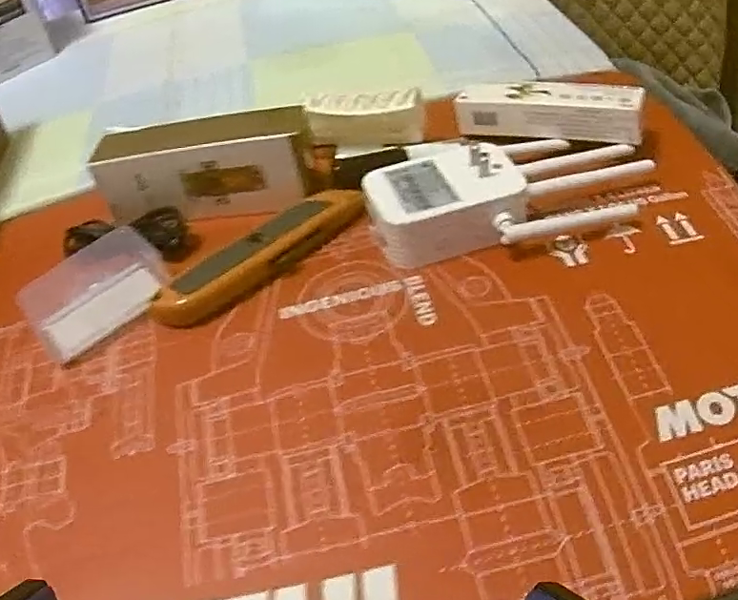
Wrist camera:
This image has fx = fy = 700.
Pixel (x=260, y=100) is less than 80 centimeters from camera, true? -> yes
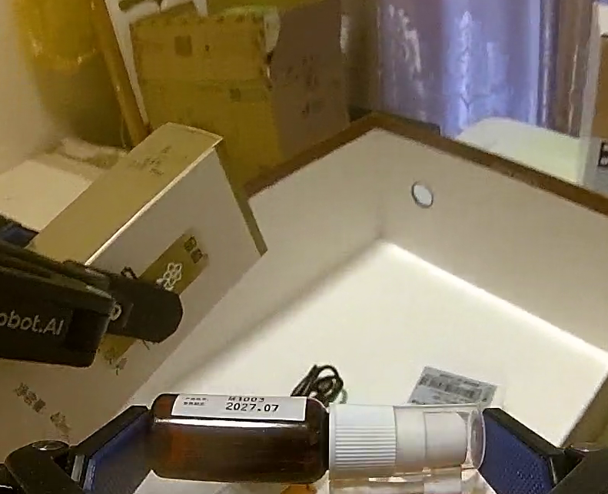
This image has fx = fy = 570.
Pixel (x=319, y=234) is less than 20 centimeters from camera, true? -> no
